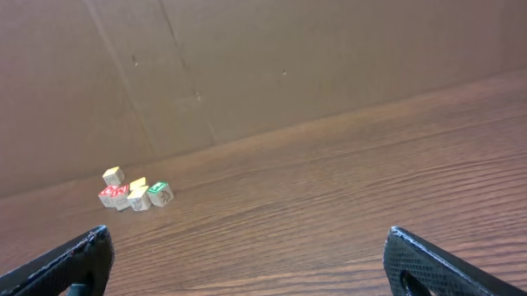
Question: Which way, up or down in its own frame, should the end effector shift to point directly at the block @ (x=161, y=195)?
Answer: Down.

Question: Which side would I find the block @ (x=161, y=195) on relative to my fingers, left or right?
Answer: Left.

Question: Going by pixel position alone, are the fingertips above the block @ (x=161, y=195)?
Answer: No.

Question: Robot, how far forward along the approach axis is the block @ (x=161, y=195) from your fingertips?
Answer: Approximately 32.5 cm.

